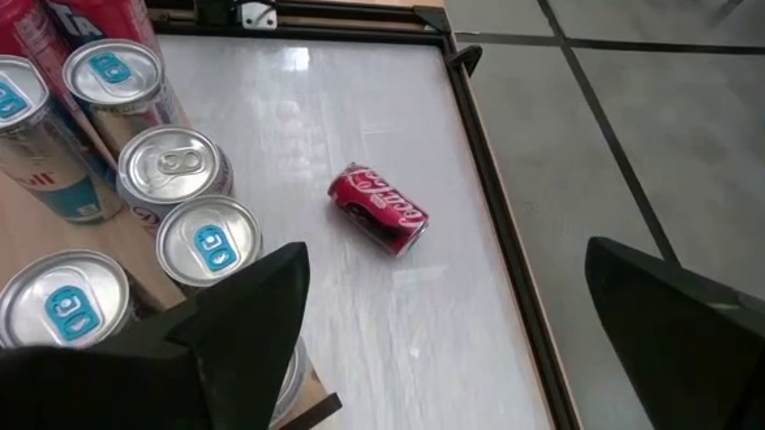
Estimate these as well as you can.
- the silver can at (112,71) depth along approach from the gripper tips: 16.8 cm
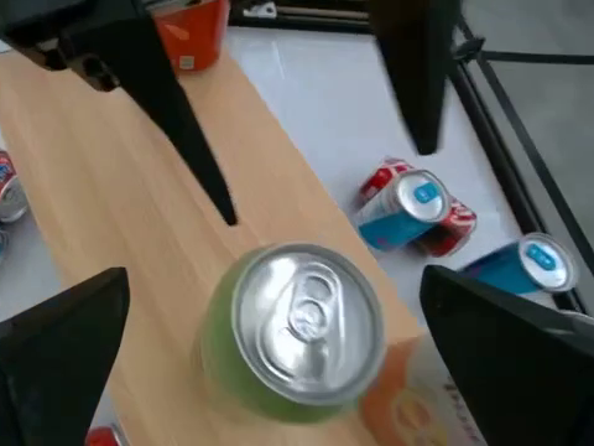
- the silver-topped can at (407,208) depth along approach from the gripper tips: 22.0 cm
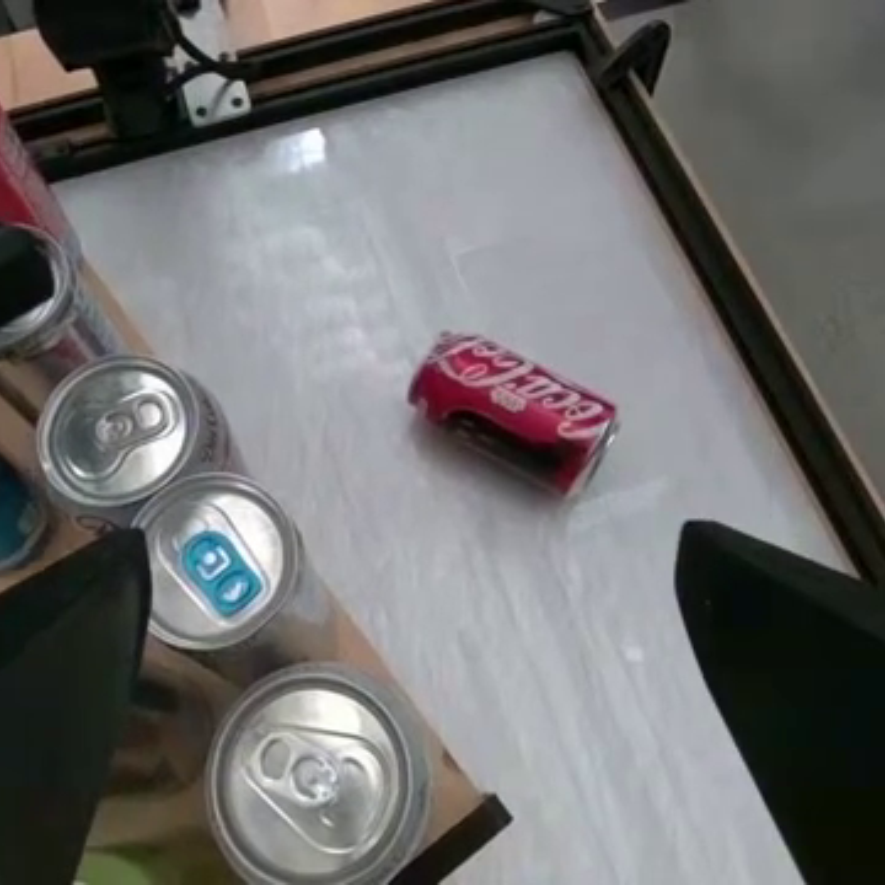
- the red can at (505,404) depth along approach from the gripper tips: 35.5 cm
